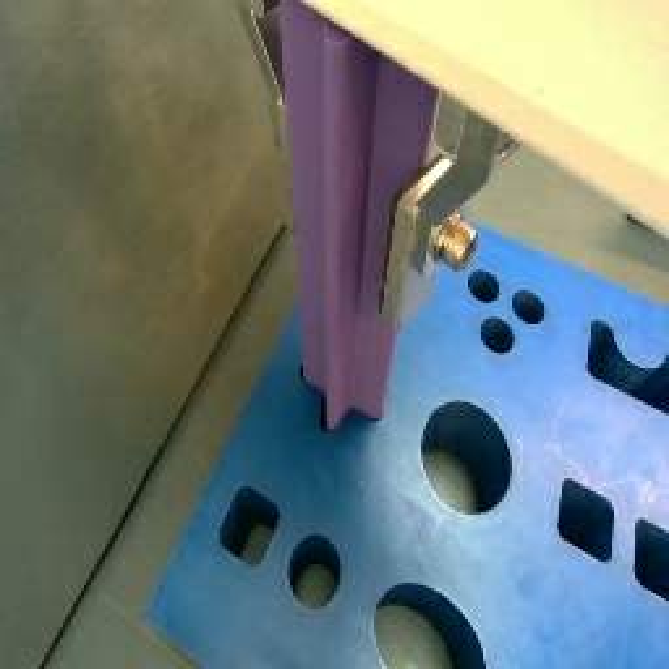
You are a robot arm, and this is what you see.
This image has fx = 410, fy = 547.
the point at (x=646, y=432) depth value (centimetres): 20.2
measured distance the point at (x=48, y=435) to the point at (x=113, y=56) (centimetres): 16.6
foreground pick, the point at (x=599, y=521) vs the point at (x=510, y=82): point at (x=510, y=82)
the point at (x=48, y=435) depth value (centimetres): 20.5
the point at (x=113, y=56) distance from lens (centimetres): 23.9
